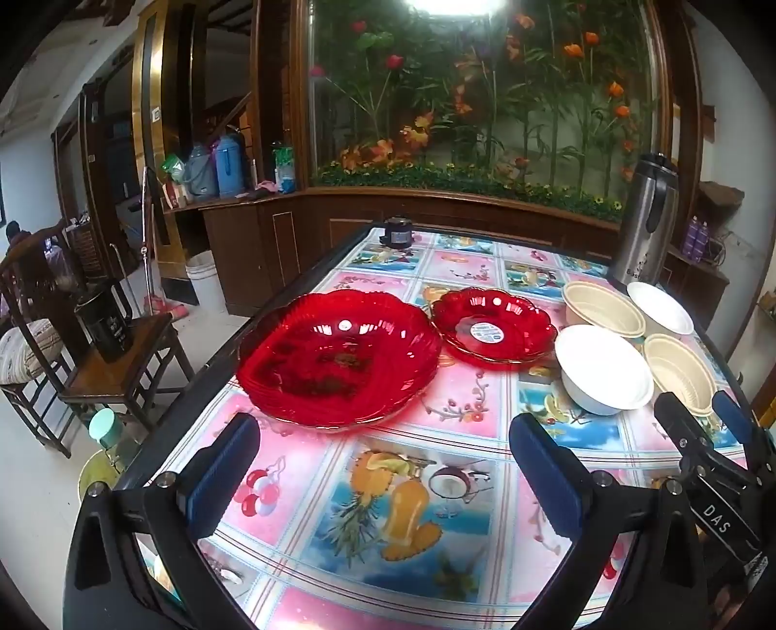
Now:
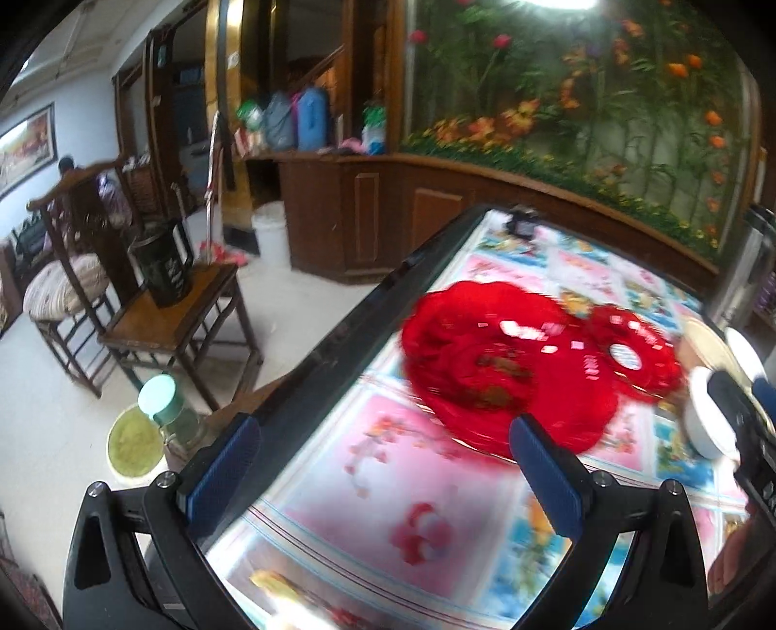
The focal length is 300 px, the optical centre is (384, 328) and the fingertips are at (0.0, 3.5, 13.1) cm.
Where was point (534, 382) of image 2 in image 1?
[368, 369]
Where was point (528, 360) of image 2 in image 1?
[368, 351]
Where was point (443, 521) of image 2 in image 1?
[273, 483]
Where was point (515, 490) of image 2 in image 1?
[339, 459]
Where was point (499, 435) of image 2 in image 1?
[328, 416]
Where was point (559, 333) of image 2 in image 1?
[396, 323]
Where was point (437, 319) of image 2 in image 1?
[283, 329]
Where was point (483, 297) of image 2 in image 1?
[325, 305]
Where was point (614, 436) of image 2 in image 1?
[460, 407]
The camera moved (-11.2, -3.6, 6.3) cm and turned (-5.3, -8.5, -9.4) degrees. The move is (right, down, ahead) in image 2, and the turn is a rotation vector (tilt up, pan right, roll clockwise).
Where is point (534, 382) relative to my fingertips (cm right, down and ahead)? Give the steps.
Same point in image 1: (368, 369)
Lens distortion: too large to triangulate
Depth by eye ≈ 25.0 cm
Right of the camera ≈ 13.9 cm
Down from the camera ≈ 5.1 cm
From the fingertips = (right, down, depth) - fingertips = (13.9, 5.1, 25.0) - (0.0, 3.5, 13.1) = (13.9, 1.6, 11.9) cm
If I closed now, would that point be between the fingertips? no
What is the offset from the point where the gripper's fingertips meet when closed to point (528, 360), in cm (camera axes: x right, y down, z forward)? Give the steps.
Same point in image 1: (368, 351)
Lens distortion: too large to triangulate
Depth by eye ≈ 27.3 cm
Right of the camera ≈ 14.3 cm
Down from the camera ≈ 3.2 cm
From the fingertips = (right, down, depth) - fingertips = (14.3, 3.2, 27.3) - (0.0, 3.5, 13.1) = (14.3, -0.3, 14.2) cm
If I closed now, would that point be between the fingertips? no
